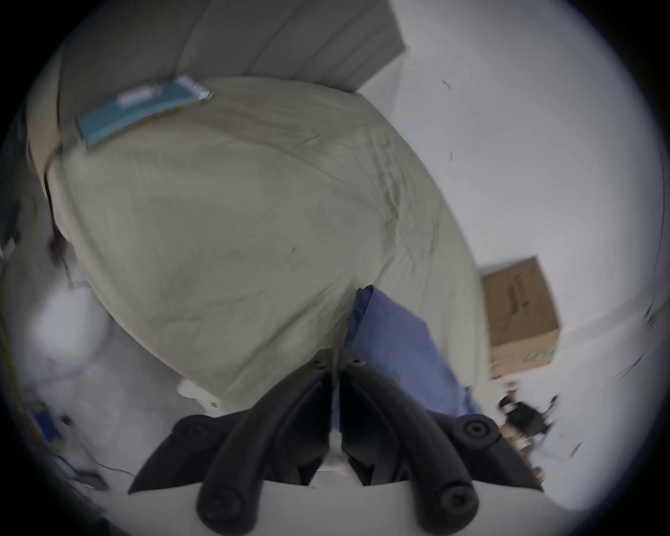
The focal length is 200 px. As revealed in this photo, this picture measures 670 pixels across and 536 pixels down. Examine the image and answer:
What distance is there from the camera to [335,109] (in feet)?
1.283

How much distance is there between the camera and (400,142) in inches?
29.53

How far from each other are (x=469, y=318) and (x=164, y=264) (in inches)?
30.71

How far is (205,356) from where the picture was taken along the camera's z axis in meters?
0.096

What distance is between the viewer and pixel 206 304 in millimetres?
105

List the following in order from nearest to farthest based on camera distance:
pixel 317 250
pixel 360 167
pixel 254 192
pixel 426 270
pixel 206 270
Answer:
pixel 206 270, pixel 254 192, pixel 317 250, pixel 360 167, pixel 426 270

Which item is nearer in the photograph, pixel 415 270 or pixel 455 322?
pixel 415 270

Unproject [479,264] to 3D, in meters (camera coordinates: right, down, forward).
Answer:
(1.045, -0.031, 1.201)

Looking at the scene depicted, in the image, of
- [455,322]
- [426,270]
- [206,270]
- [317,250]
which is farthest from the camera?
[455,322]

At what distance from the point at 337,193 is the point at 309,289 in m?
0.143

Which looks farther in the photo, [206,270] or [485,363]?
[485,363]

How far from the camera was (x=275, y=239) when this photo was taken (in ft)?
0.520

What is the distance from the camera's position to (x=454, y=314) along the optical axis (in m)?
0.453

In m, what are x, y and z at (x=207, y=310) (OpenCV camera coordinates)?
(-0.079, 0.025, 0.105)

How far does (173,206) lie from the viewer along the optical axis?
0.344 feet

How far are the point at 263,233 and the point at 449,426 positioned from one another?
16.6cm

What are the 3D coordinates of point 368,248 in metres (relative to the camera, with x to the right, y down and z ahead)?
(0.042, -0.025, 0.250)

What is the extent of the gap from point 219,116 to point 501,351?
147.7 cm

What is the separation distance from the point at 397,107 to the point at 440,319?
1031mm

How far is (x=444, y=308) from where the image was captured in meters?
0.401

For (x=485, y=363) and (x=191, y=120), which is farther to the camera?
(x=485, y=363)

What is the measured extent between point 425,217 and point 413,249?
0.209m

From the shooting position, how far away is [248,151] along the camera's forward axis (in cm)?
16.7
